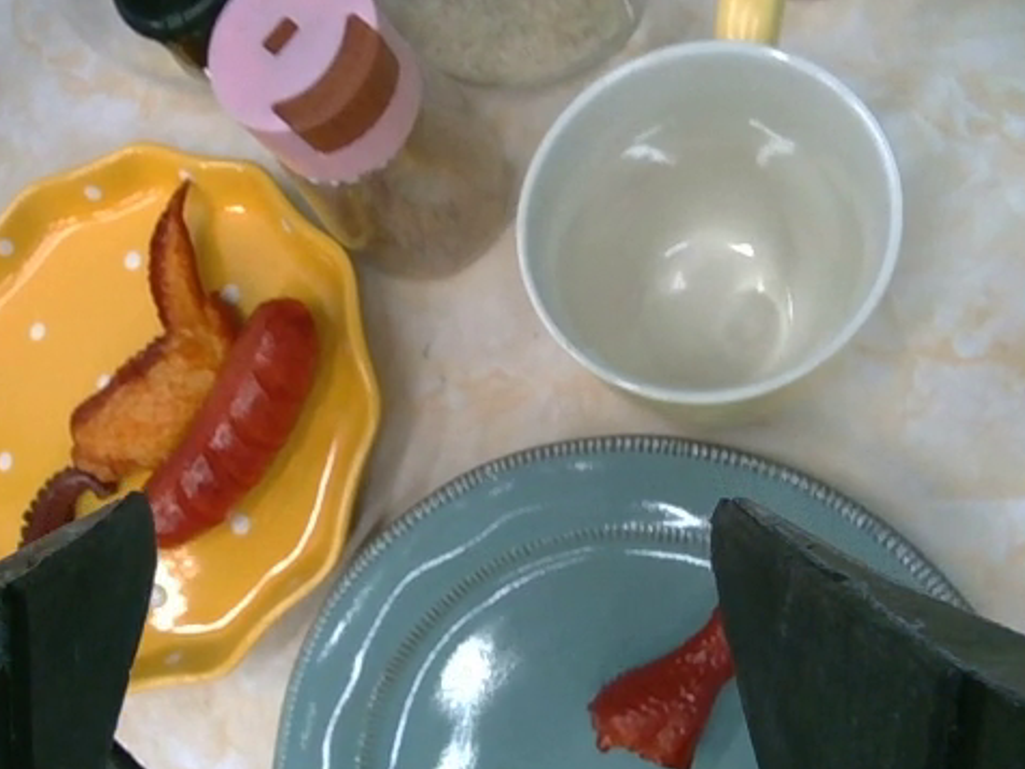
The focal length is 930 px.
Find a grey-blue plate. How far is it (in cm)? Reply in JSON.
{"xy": [532, 582], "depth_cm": 28.8}
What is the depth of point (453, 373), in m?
0.318
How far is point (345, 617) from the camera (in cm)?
29.3
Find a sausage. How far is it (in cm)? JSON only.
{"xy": [216, 464], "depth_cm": 30.0}
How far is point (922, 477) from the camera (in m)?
0.271
